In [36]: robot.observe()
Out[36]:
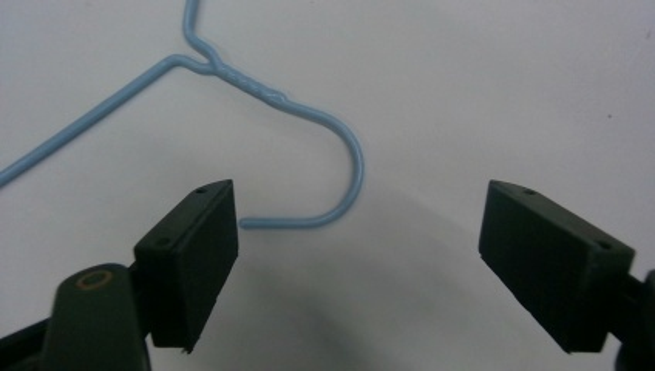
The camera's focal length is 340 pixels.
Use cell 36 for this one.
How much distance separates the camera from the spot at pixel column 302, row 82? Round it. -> 0.15 meters.
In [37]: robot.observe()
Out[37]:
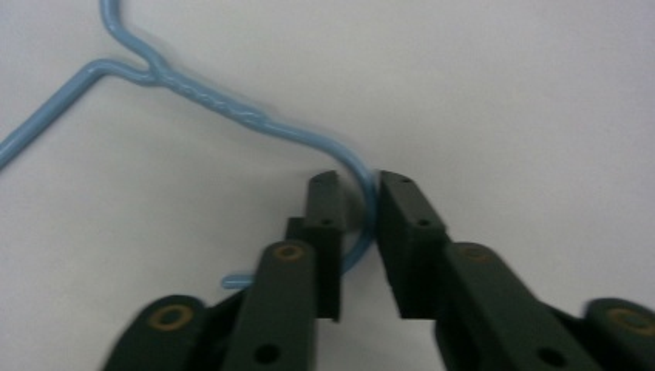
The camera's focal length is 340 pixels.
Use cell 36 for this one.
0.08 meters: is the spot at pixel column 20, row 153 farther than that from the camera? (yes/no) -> Yes.
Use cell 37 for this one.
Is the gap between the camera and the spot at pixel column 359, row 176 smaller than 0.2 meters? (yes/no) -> Yes.
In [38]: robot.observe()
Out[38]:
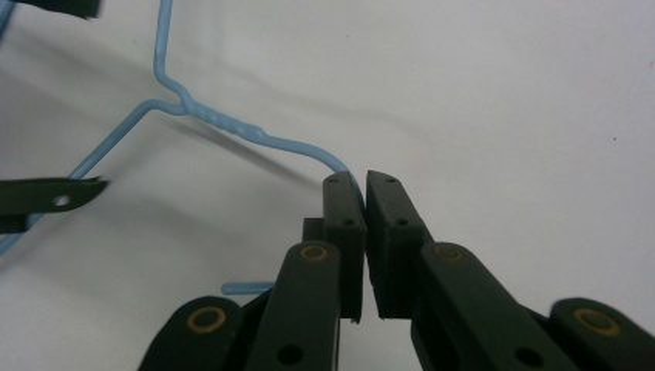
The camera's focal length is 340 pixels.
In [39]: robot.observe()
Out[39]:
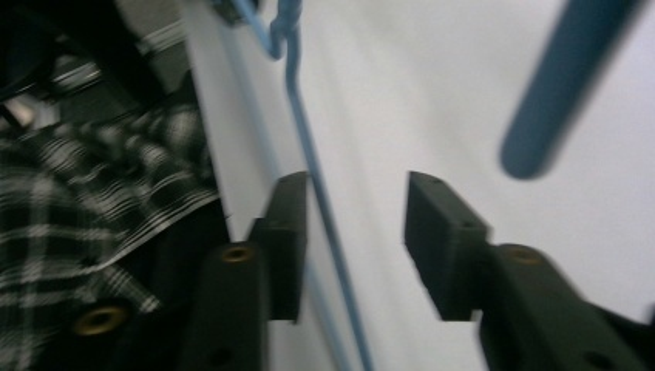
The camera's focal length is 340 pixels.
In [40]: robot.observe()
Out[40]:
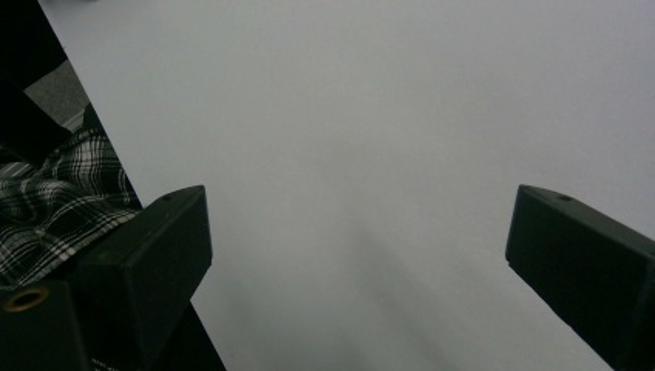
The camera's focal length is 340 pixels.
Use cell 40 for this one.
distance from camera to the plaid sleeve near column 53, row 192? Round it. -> 0.28 meters.
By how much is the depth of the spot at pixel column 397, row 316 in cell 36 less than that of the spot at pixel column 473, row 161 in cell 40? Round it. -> 0.05 meters.
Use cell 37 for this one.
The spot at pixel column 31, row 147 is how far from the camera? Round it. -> 0.11 meters.
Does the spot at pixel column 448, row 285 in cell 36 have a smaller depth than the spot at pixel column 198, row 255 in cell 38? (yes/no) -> Yes.
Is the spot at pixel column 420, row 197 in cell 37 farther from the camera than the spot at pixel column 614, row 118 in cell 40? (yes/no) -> No.
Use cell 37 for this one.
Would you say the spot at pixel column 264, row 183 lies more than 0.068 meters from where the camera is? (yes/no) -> Yes.
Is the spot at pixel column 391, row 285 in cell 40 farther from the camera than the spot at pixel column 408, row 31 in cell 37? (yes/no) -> Yes.
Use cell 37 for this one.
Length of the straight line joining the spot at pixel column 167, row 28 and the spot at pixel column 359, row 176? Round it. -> 0.07 meters.
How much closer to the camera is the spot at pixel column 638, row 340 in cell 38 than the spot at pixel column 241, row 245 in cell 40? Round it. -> 0.15 meters.
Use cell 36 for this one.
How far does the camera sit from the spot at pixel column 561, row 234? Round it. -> 0.07 meters.
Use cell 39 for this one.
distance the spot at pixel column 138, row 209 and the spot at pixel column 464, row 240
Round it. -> 0.32 meters.
